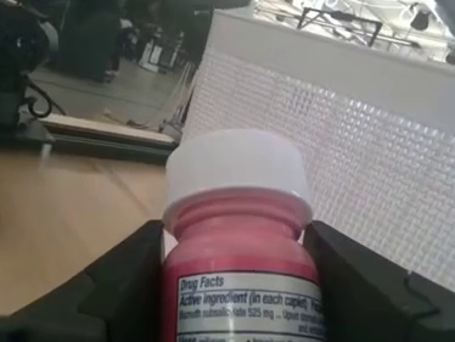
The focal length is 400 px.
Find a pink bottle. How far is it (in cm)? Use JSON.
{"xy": [242, 273], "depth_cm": 8.1}
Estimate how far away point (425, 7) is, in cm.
391.4
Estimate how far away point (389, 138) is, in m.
0.189
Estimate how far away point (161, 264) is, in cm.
9.3
